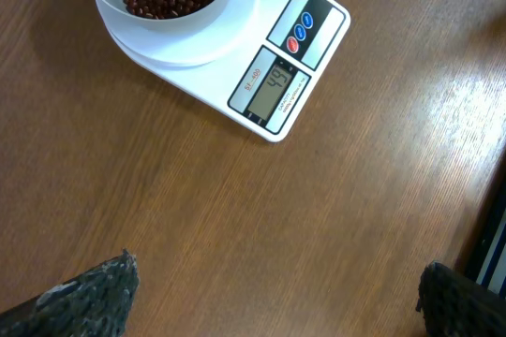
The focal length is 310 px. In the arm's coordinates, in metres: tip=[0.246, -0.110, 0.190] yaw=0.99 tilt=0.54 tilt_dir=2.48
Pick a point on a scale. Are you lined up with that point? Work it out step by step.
Scale: at (242, 52)
Where the gripper would land: (271, 220)
Gap right in the picture ≈ -0.030 m
Gap up in the picture ≈ 0.156 m
Picture right, in the arm's axes = (cos(yaw), sin(yaw)) = (cos(0.99), sin(0.99)) = (0.549, 0.836)
Picture up, in the arm's axes = (-sin(yaw), cos(yaw)) = (-0.836, 0.549)
Move = gap right * picture right + gap up * picture up = -0.030 * (0.549, 0.836) + 0.156 * (-0.836, 0.549) = (-0.147, 0.061) m
Target = tip + move = (0.246, -0.110) + (-0.147, 0.061) = (0.099, -0.049) m
Length of the move = sqrt((-0.147)^2 + 0.061^2) = 0.159 m
Lined up (within 0.02 m)? 0.159 >= 0.02, so no
